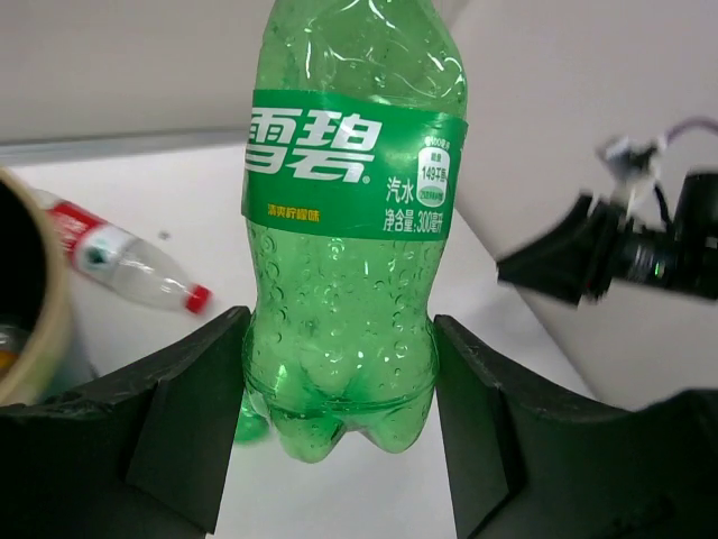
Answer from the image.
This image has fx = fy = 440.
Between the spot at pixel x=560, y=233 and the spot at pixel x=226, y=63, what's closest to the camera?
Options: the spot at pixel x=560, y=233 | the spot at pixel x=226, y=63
the spot at pixel x=560, y=233
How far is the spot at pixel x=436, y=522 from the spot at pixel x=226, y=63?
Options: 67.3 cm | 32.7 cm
67.3 cm
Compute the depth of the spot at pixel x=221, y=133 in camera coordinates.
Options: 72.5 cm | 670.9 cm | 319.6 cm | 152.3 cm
72.5 cm
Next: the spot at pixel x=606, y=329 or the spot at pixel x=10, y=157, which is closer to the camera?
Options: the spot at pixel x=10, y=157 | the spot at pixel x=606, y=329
the spot at pixel x=10, y=157
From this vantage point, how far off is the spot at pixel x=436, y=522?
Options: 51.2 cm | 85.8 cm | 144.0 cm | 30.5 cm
51.2 cm
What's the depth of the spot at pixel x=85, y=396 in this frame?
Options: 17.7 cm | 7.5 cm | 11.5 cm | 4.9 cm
7.5 cm
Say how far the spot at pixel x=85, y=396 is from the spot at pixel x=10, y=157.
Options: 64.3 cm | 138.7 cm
64.3 cm
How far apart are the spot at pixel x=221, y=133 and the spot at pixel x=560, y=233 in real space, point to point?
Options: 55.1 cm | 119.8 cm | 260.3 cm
55.1 cm
